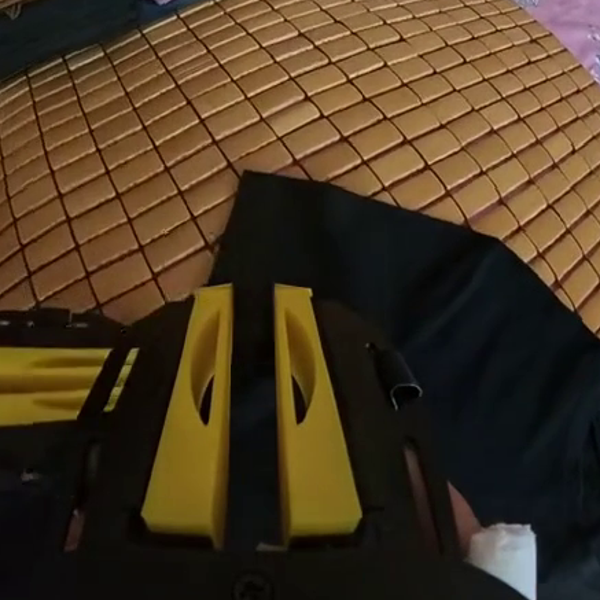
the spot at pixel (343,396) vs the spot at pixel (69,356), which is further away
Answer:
the spot at pixel (69,356)
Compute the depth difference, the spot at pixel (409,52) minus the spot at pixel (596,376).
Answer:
0.068m
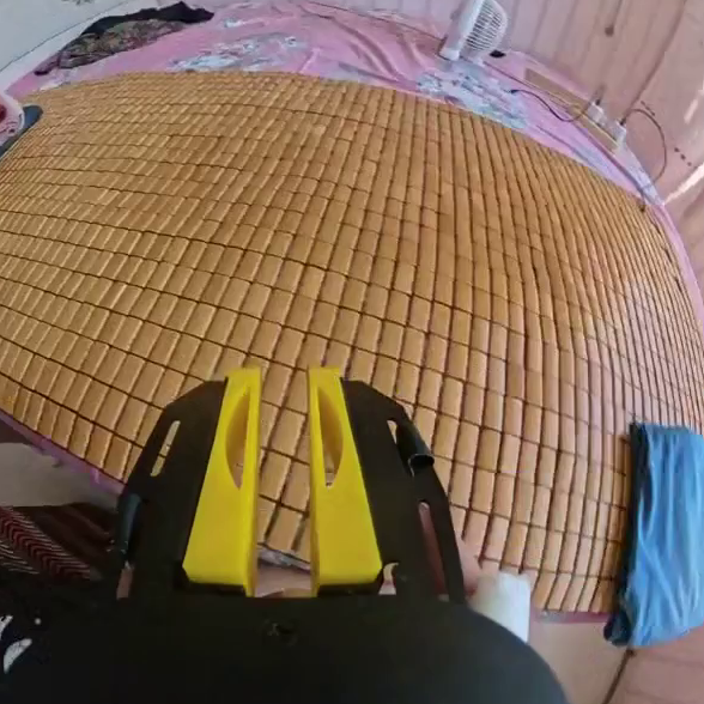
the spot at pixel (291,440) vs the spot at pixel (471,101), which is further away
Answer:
the spot at pixel (471,101)
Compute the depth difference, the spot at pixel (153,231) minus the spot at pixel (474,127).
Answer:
-0.235m
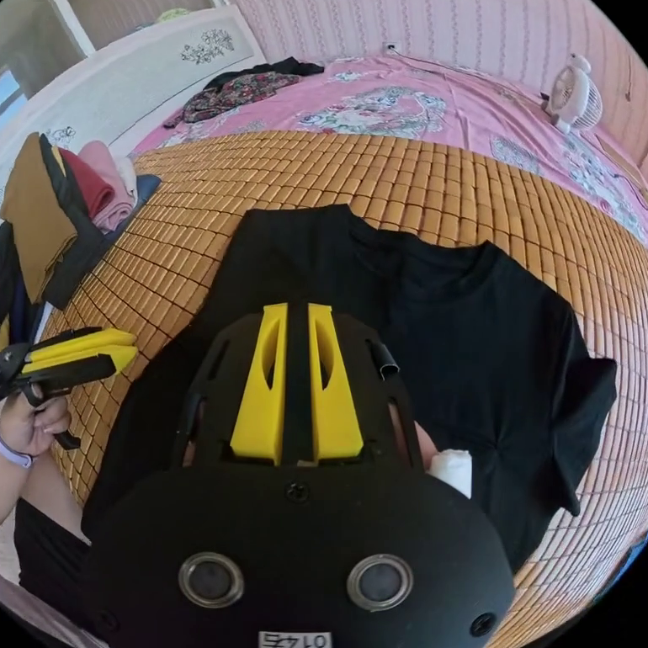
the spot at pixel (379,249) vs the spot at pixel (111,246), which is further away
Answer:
the spot at pixel (111,246)
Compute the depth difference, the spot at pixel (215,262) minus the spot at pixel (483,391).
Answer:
0.104m
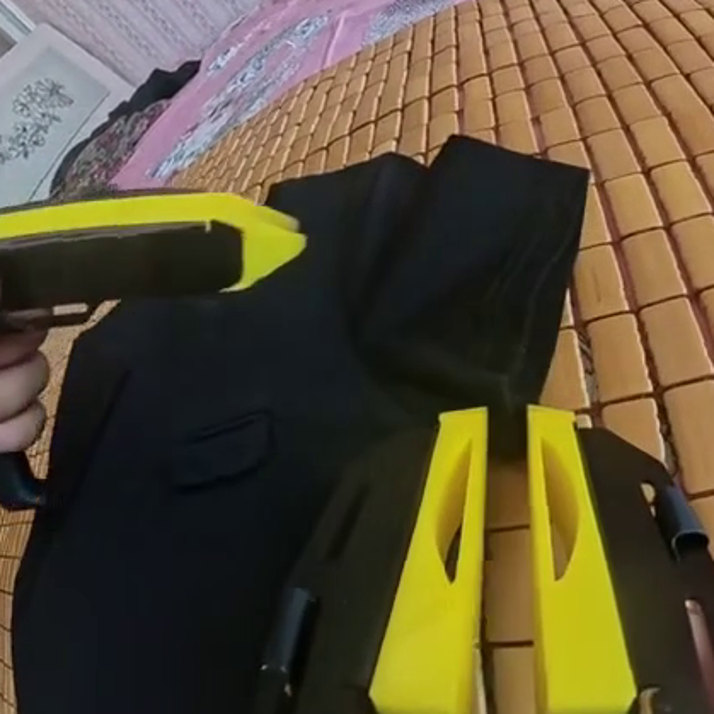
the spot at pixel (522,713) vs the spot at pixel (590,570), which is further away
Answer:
the spot at pixel (522,713)
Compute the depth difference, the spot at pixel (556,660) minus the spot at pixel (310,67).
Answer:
-0.531m
